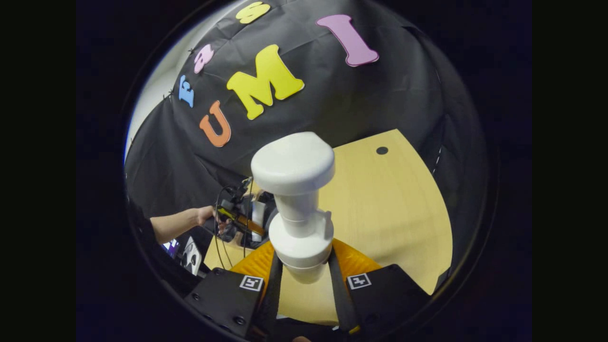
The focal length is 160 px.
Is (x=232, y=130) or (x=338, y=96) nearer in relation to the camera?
(x=338, y=96)

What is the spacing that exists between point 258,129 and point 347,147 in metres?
0.517

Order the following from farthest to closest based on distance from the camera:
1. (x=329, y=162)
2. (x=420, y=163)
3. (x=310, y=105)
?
(x=310, y=105) > (x=420, y=163) > (x=329, y=162)

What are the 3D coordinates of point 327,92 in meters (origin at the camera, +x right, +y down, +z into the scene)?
(0.123, -0.502, 0.618)

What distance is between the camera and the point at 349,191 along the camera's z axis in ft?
1.903

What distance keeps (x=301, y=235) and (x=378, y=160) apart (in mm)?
633

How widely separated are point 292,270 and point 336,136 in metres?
0.816

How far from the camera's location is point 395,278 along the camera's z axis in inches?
2.39

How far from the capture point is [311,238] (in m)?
0.090

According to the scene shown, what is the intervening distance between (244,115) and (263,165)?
0.901 meters

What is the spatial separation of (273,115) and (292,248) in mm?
833

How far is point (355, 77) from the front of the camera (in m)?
0.528

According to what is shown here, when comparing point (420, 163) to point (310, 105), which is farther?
point (310, 105)

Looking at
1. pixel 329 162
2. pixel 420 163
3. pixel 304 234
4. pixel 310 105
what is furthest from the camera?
pixel 310 105

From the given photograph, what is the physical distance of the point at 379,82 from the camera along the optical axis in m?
0.521

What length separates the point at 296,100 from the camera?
67.9 centimetres

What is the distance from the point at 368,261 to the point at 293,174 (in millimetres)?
89

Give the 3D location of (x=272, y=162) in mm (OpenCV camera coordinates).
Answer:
(-11, -11, 62)

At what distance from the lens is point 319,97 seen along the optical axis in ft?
2.113

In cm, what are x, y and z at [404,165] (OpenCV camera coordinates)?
(41.1, -9.3, 51.7)

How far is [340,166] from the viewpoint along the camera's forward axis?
0.707 metres

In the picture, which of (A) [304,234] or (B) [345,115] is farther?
(B) [345,115]

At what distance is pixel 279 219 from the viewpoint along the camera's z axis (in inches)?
4.10
